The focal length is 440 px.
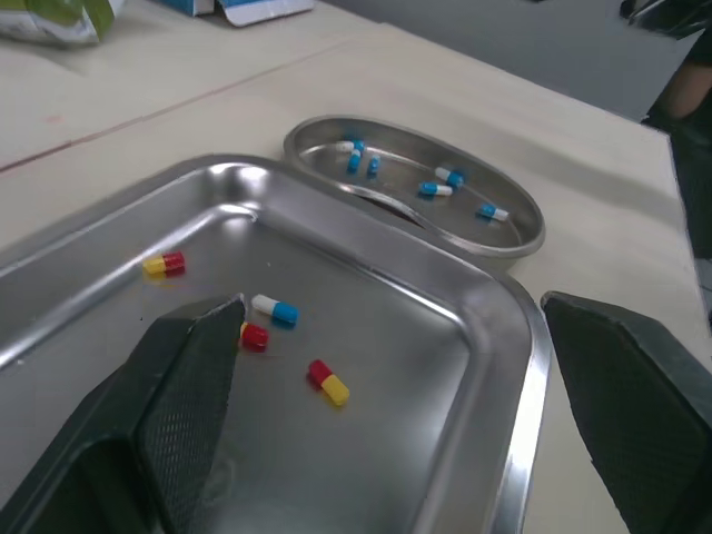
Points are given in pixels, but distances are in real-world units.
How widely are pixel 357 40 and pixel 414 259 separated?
44.0 cm

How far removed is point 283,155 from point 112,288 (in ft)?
0.502

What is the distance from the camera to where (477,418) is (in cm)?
17.3

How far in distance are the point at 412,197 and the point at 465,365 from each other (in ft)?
0.474

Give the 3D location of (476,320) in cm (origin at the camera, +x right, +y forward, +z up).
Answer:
(6.0, 22.1, -2.7)

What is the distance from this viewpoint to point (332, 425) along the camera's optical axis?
17.1 centimetres

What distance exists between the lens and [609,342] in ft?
0.243

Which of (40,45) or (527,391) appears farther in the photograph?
(40,45)

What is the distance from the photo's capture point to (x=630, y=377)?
6.8 centimetres

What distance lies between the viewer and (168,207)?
8.76 inches

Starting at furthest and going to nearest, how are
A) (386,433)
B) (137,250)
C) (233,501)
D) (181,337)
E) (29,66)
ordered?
(29,66)
(137,250)
(386,433)
(233,501)
(181,337)

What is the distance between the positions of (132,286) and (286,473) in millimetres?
112

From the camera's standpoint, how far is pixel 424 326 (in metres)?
0.222

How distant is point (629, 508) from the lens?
0.222 ft

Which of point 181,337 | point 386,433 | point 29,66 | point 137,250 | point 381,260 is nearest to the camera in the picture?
point 181,337

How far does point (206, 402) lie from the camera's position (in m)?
0.076

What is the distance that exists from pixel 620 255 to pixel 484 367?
0.617 ft

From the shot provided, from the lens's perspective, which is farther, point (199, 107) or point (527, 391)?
point (199, 107)

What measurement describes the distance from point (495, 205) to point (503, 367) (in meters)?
0.163

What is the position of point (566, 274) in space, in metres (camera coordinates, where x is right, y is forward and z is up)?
(0.134, 0.280, -0.004)

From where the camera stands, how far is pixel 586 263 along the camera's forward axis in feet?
0.974

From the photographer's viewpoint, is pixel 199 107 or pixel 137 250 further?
pixel 199 107

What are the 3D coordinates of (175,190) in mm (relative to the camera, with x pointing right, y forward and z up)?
(-95, 225, 40)
